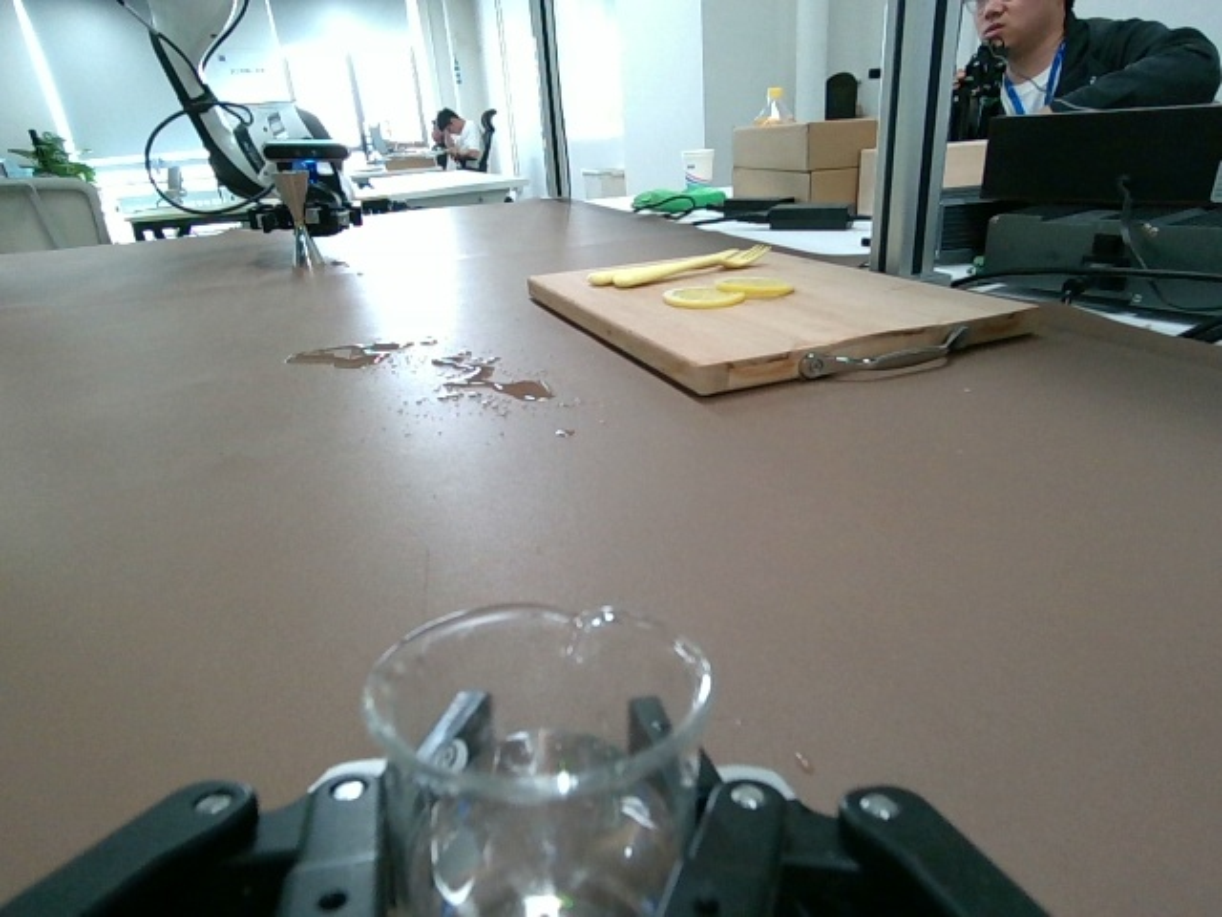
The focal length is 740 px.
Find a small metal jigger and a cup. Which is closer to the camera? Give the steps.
Small metal jigger: pixel (291, 182), depth ≈ 91.5 cm
Cup: pixel (537, 726), depth ≈ 13.9 cm
Comparison: 13.9 < 91.5
Closer: cup
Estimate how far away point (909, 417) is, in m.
0.353
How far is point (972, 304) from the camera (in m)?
0.475
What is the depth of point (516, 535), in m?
0.271
